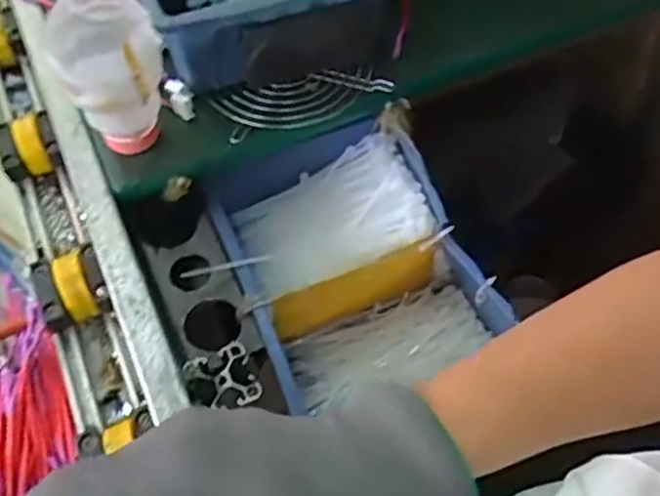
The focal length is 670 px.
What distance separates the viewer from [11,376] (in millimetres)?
442

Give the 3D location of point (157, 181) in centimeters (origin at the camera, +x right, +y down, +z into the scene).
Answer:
(-12.5, -4.8, 48.1)

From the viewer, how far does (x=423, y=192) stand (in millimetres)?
504

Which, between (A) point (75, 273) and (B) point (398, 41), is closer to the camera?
(A) point (75, 273)

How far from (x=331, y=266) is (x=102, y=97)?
20.2 cm

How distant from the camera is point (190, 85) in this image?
0.503 meters

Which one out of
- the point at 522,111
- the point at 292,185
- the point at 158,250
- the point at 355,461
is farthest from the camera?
the point at 522,111

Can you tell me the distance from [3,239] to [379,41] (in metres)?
0.338

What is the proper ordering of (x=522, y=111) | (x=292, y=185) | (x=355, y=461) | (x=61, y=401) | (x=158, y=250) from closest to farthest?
(x=355, y=461), (x=61, y=401), (x=158, y=250), (x=292, y=185), (x=522, y=111)

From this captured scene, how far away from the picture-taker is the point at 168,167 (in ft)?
1.594

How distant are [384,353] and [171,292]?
0.160m

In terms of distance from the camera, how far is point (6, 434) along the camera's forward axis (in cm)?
42.8

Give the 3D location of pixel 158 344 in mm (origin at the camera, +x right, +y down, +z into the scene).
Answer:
(-103, 58, 402)

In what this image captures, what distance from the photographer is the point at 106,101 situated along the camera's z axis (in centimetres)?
40.9

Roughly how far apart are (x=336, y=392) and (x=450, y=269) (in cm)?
13.2

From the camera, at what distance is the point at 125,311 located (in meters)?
0.417

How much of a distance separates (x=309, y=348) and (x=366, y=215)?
11.1cm

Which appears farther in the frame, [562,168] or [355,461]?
[562,168]

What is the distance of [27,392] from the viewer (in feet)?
1.448

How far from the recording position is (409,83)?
0.604 m

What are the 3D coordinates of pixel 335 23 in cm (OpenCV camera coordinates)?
(0.4, -16.8, 49.8)

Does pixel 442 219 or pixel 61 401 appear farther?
pixel 442 219

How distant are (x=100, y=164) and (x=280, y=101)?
141mm
